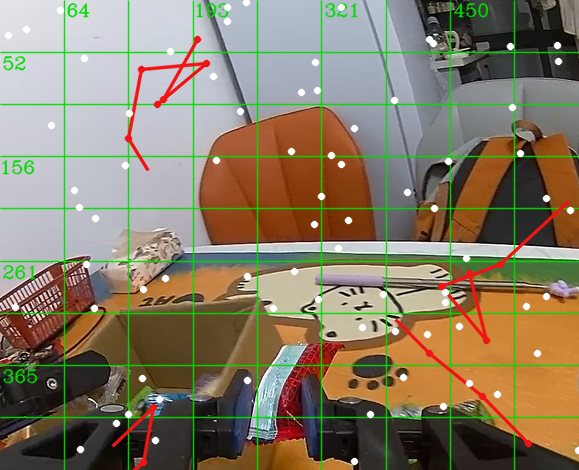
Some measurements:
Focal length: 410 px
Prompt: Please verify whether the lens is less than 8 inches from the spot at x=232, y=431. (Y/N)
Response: Y

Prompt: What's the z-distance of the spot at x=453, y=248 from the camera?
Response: 19.9 inches

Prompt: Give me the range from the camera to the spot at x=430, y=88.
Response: 48.2 inches

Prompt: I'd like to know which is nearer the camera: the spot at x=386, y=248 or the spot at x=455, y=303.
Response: the spot at x=455, y=303

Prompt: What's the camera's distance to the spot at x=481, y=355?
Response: 12.6 inches

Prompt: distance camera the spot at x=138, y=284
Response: 26.4 inches

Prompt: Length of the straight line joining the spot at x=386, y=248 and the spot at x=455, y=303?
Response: 6.6 inches

